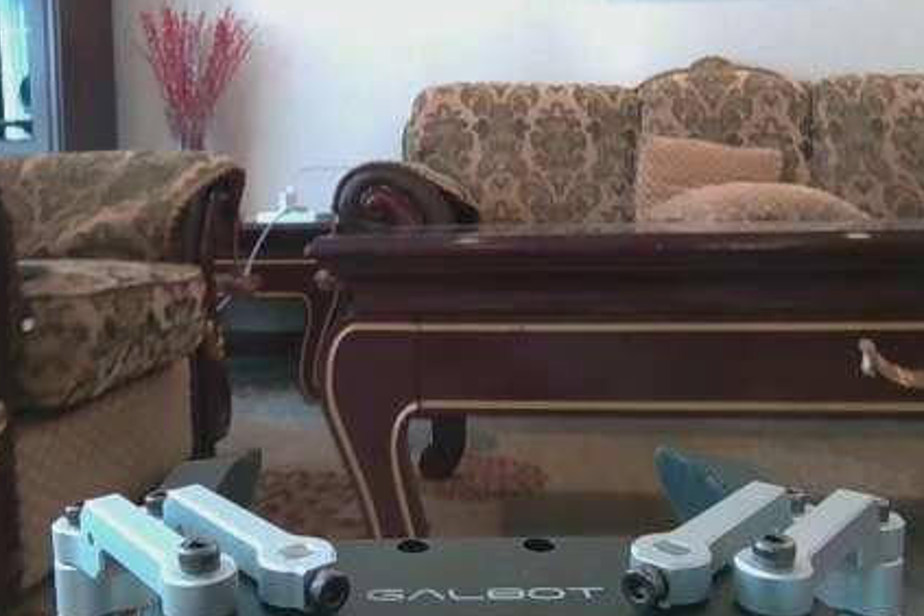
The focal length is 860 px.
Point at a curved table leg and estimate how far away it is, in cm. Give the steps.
Position in the image: (368, 396)
Opposite edges: (332, 433), (404, 428)
Apparent span = √((404 - 332)² + (433 - 428)²) = 72 px
Physical span ≈ 8.8 cm
Depth = focal length × physical span / apparent span = 860 × 8.8 / 72 = 105.1 cm
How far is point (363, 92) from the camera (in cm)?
318.1
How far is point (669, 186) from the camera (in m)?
2.636
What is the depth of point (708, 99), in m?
2.786
